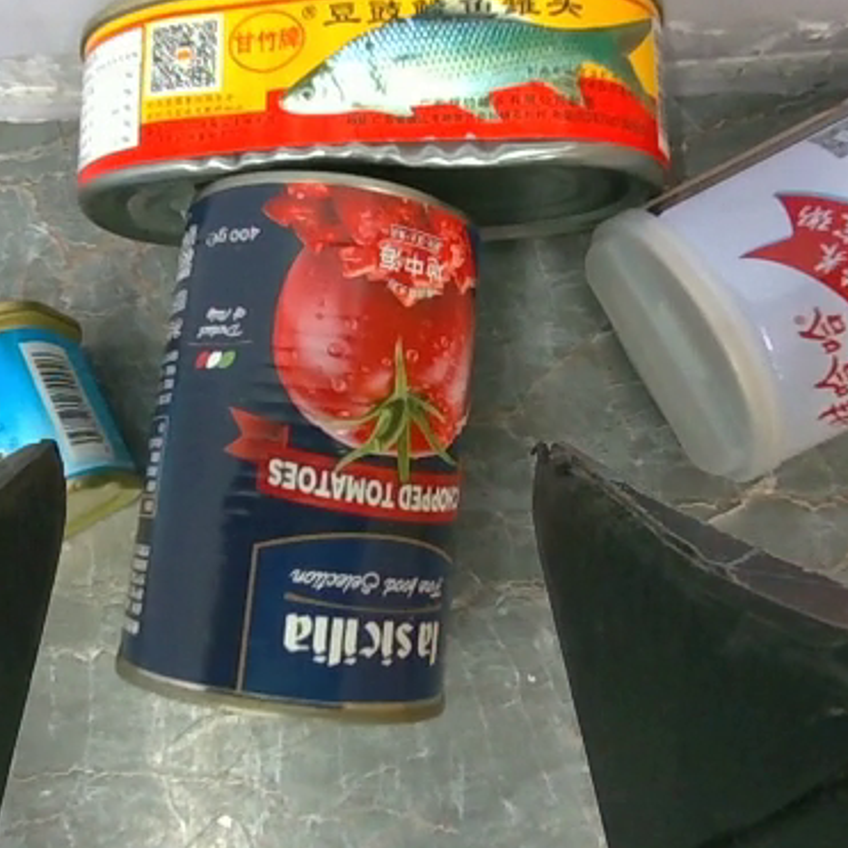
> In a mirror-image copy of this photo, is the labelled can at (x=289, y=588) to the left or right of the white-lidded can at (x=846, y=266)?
Right.
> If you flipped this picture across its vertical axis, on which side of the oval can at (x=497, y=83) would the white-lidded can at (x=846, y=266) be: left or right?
Left.
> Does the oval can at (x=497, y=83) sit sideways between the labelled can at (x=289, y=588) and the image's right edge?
Yes.
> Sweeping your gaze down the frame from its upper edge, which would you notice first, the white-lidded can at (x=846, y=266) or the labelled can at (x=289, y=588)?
The white-lidded can.
